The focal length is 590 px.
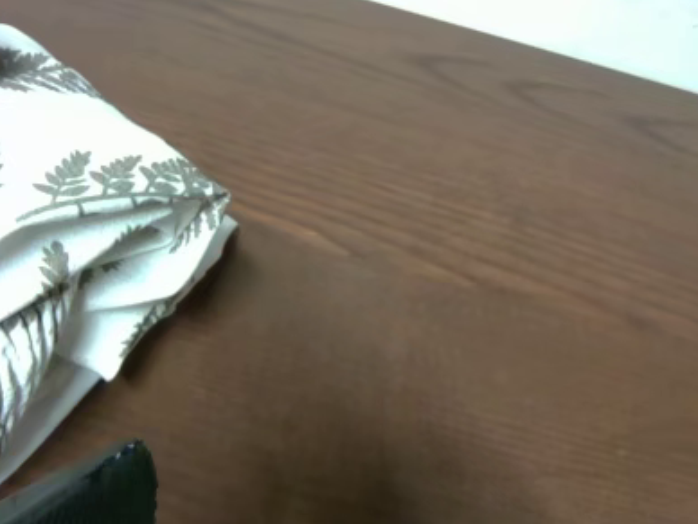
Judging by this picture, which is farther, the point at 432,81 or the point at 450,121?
the point at 432,81

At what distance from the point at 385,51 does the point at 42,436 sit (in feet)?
1.297

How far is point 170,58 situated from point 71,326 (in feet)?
0.955

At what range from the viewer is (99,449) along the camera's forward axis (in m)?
0.234

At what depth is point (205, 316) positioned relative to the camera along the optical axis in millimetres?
283

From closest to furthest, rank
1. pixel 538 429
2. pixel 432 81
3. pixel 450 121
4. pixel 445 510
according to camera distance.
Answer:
pixel 445 510, pixel 538 429, pixel 450 121, pixel 432 81

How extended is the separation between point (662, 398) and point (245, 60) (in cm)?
36.8

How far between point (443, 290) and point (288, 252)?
86 millimetres

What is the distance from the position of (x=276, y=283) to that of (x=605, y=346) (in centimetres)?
17.8

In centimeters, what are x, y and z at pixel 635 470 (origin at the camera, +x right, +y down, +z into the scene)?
(13.1, 9.6, 25.2)

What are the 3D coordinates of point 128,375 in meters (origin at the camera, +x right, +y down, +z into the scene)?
(-0.091, 0.047, 0.257)

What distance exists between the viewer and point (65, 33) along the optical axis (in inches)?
17.36

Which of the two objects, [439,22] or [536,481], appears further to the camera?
[439,22]

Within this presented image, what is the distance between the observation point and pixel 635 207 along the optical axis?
0.396m

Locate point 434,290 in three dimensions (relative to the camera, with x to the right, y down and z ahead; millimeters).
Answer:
(47, 16, 315)

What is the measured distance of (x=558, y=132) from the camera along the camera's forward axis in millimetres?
455

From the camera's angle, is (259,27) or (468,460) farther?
(259,27)

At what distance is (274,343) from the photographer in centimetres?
27.8

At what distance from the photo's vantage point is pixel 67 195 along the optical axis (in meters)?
0.175

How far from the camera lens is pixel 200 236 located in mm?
220

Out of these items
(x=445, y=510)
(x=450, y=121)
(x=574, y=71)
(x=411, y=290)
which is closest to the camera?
(x=445, y=510)

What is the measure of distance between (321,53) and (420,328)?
0.283 meters

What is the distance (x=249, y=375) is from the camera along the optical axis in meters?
0.264
